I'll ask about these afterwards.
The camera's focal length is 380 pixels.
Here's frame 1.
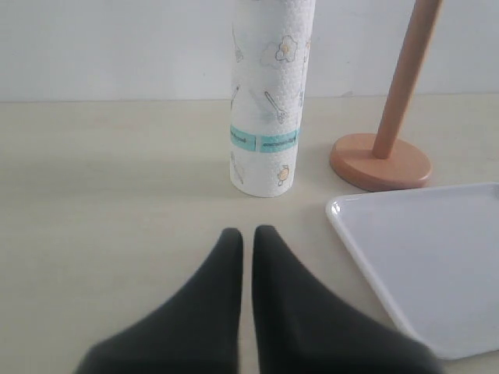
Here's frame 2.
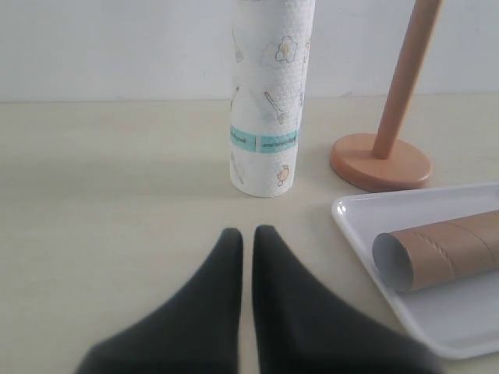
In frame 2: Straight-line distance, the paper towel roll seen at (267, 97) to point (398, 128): 0.188 metres.
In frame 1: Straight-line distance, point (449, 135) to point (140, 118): 0.486 metres.
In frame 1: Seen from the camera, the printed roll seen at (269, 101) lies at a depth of 0.384 metres.
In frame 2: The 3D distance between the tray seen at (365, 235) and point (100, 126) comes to 0.404 metres.
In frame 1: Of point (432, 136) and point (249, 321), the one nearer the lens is point (249, 321).
